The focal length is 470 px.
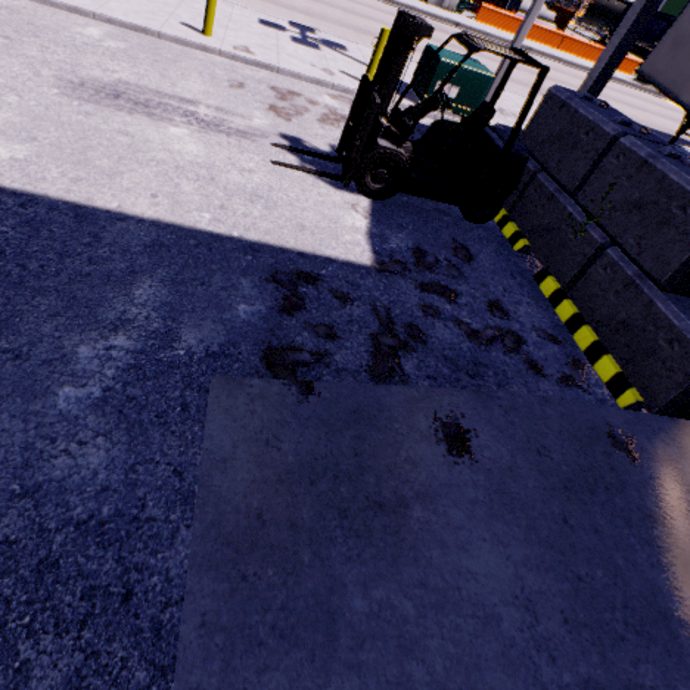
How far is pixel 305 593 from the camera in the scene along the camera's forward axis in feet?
8.96

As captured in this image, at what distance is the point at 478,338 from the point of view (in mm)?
5219

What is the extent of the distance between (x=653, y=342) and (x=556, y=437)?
225 cm

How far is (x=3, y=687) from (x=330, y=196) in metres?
5.75

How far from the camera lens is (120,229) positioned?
4.39m

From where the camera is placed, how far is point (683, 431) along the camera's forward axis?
4.62m

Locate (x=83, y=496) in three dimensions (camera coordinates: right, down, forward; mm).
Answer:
(-1537, 875, 2693)

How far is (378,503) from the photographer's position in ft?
10.5

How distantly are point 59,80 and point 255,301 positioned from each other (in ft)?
16.6

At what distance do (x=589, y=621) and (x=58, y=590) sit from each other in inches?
114

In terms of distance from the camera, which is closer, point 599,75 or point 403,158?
point 403,158

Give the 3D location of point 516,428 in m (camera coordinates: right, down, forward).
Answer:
(1.30, 0.62, 3.89)

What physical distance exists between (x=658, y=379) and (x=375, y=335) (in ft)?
9.85

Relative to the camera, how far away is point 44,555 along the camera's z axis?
2.44m

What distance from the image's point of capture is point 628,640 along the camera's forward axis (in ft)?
9.78

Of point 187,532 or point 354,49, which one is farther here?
point 354,49

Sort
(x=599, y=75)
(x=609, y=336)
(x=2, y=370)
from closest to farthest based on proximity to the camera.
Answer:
(x=2, y=370)
(x=609, y=336)
(x=599, y=75)

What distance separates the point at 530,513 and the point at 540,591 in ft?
1.59

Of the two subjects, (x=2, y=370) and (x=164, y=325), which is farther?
(x=164, y=325)

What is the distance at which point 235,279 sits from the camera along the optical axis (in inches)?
176

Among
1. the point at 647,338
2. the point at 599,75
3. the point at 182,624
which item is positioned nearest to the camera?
the point at 182,624

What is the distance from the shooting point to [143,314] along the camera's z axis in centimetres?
377

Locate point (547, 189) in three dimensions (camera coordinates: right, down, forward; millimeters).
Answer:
(2953, -2330, 7150)
